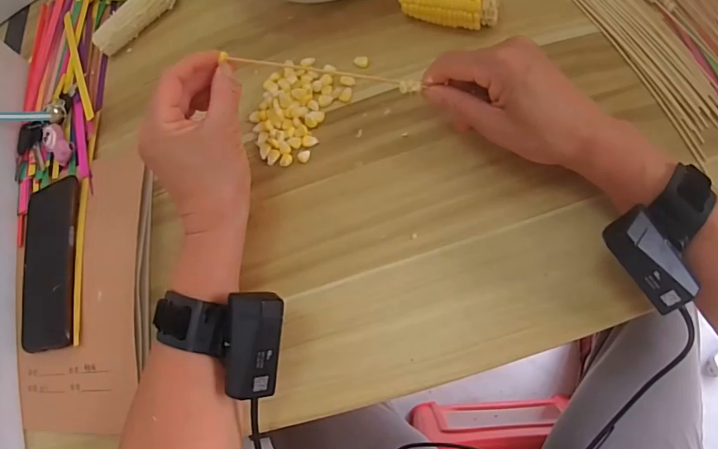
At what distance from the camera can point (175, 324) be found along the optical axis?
31.6cm

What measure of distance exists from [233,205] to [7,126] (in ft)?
1.126

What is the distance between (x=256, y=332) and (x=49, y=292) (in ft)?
0.797

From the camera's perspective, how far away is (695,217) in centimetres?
27.0

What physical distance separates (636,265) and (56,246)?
18.56 inches

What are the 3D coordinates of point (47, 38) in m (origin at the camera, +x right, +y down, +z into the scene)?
(-0.385, -0.241, 0.517)

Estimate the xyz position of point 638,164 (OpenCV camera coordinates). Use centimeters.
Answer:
(17.7, -4.1, 28.6)

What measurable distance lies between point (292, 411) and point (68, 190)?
0.303 m

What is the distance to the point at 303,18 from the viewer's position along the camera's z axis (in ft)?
1.488

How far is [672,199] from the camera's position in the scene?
0.896 feet

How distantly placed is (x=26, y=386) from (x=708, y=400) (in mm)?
1205

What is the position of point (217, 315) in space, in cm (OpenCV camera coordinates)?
(-9.3, 5.9, 32.0)

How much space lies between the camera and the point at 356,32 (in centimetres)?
43.6

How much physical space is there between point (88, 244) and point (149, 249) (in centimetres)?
6.7

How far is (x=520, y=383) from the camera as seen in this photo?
0.979m

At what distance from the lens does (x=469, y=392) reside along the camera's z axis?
101.4cm

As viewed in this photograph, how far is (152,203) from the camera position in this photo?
0.424m

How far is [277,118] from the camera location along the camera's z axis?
414 millimetres
